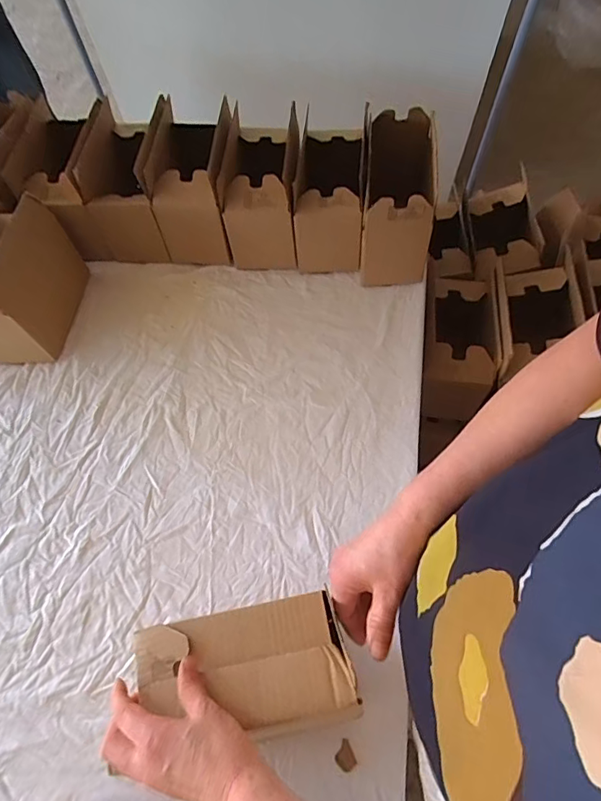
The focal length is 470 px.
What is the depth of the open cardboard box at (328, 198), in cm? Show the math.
Edges: (329, 131), (325, 274)
True span ≈ 23.8 cm
Apparent span = √((329 - 325)² + (274 - 131)²) = 143 px
Depth = focal length · true span / apparent span = 470 · 23.8 / 143 = 78.2 cm
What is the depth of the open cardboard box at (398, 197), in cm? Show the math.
Edges: (412, 108), (399, 285)
True span ≈ 29.4 cm
Apparent span = √((412 - 399)² + (285 - 108)²) = 177 px
Depth = focal length · true span / apparent span = 470 · 29.4 / 177 = 78.1 cm
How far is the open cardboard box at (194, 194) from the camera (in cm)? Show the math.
Edges: (170, 101), (171, 261)
True span ≈ 27.6 cm
Apparent span = √((171 - 170)² + (261 - 101)²) = 160 px
Depth = focal length · true span / apparent span = 470 · 27.6 / 160 = 81.1 cm
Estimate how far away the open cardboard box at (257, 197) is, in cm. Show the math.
Edges: (292, 105), (288, 270)
True span ≈ 28.0 cm
Apparent span = √((292 - 288)² + (270 - 105)²) = 165 px
Depth = focal length · true span / apparent span = 470 · 28.0 / 165 = 79.8 cm
